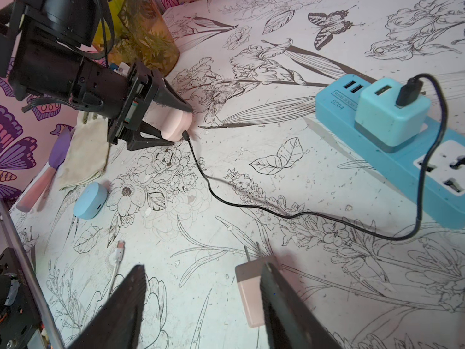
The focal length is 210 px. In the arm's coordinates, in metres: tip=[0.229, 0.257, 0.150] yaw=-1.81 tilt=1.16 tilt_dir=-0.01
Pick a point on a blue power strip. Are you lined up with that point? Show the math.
Blue power strip: pixel (454, 207)
Going straight down, the gripper lands at: (272, 303)
Offset right in the picture ≈ 0.144 m
Offset up in the picture ≈ 0.048 m
Picture right, in the arm's axes = (cos(yaw), sin(yaw)) = (cos(-1.81), sin(-1.81)) = (-0.237, -0.972)
Picture up, in the arm's axes = (-sin(yaw), cos(yaw)) = (0.972, -0.237)
Move = offset right · picture right + offset up · picture up = 0.144 · (-0.237, -0.972) + 0.048 · (0.972, -0.237) = (0.013, -0.151) m
New position = tip + move = (0.229, 0.257) + (0.013, -0.151) = (0.242, 0.106) m
Distance to move = √(0.013² + (-0.151)²) = 0.152 m
Lined up (within 0.02 m)? 0.152 ≥ 0.02, so no
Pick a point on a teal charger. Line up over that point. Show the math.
Teal charger: pixel (389, 124)
Going straight down, the gripper lands at: (272, 303)
Offset right in the picture ≈ 0.122 m
Offset up in the picture ≈ 0.101 m
Picture right, in the arm's axes = (cos(yaw), sin(yaw)) = (cos(-1.81), sin(-1.81)) = (-0.237, -0.972)
Picture up, in the arm's axes = (-sin(yaw), cos(yaw)) = (0.972, -0.237)
Move = offset right · picture right + offset up · picture up = 0.122 · (-0.237, -0.972) + 0.101 · (0.972, -0.237) = (0.069, -0.143) m
New position = tip + move = (0.229, 0.257) + (0.069, -0.143) = (0.298, 0.114) m
Distance to move = √(0.069² + (-0.143)²) = 0.159 m
Lined up already (within 0.02 m)? 0.159 ≥ 0.02, so no
